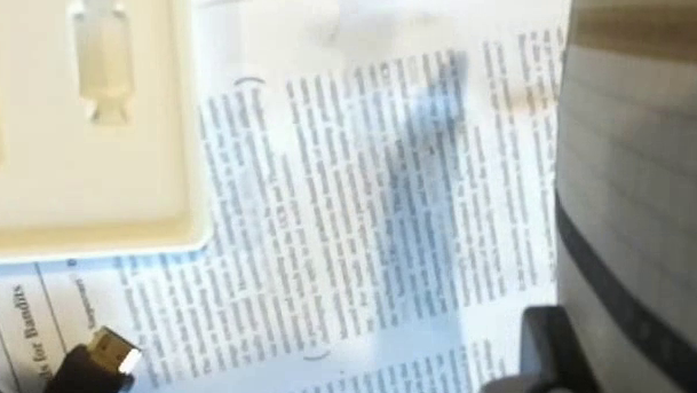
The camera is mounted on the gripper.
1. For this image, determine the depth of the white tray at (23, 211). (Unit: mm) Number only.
246
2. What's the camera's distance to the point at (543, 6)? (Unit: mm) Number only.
269
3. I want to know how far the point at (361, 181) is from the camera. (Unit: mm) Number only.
268
